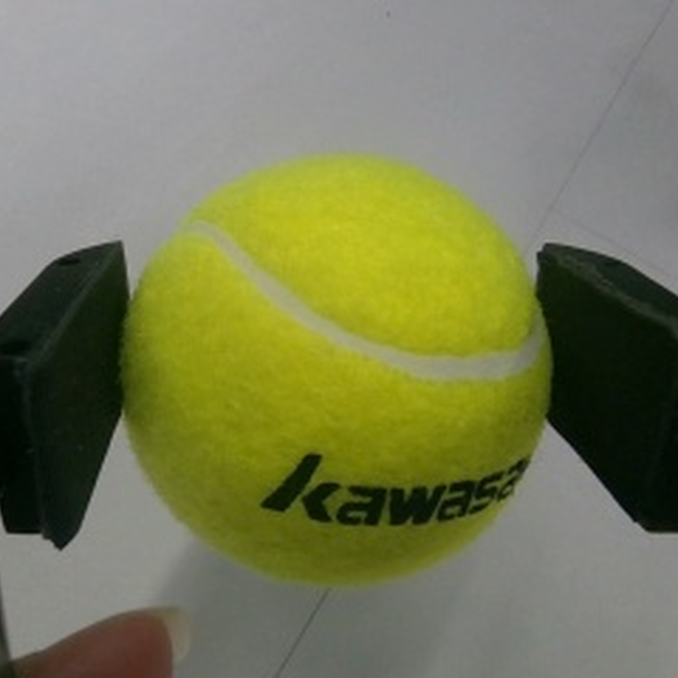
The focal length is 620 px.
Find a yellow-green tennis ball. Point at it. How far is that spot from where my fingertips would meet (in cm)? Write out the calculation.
Where the fingertips would meet: pixel (318, 312), depth ≈ 10.8 cm
Yellow-green tennis ball: pixel (337, 343), depth ≈ 6.4 cm
Ahead = object depth − fingertip depth = 6.4 − 10.8 = -4.4 cm
Right of the fingertips ≈ 0.0 cm
Down from the fingertips ≈ 0.5 cm
Straight-line distance = √(ahead² + right² + down²) = √((-4.4)² + 0.0² + 0.5²) = 4.4 cm
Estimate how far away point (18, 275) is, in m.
0.20
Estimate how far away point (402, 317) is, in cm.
6.5
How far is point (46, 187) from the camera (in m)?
0.22
